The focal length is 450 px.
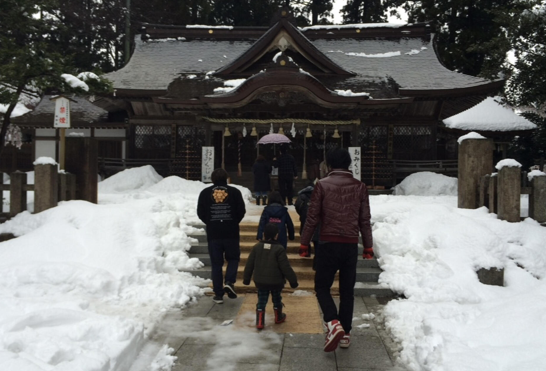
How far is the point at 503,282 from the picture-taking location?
6.25 meters

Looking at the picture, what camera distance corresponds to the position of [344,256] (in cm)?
428

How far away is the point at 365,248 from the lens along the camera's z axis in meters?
4.50

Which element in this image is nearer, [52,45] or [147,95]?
[147,95]

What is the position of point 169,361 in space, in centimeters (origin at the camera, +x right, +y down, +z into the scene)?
(-93, 158, 408)

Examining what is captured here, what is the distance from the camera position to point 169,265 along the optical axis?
682 cm

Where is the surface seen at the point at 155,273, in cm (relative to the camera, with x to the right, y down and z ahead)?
(-167, 125, 643)

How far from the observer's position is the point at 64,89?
32.0 feet

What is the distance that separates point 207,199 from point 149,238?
77.8 inches

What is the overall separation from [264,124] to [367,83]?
167 inches

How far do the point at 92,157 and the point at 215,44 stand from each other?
42.9 ft

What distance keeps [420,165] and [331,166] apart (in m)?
12.8

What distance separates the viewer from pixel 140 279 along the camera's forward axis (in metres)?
6.16

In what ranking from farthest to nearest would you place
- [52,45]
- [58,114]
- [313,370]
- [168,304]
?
[52,45] → [58,114] → [168,304] → [313,370]

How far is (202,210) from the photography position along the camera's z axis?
5876 millimetres

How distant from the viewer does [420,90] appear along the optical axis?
50.9 ft

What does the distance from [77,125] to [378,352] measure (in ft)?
54.7

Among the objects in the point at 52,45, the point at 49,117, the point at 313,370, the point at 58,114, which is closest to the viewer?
the point at 313,370

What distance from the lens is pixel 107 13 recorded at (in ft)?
88.1

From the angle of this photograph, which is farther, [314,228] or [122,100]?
[122,100]

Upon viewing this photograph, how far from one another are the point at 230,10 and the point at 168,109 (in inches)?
764

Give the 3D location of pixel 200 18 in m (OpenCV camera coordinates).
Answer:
(-4.77, -10.95, 29.58)

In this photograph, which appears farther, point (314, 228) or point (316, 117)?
point (316, 117)
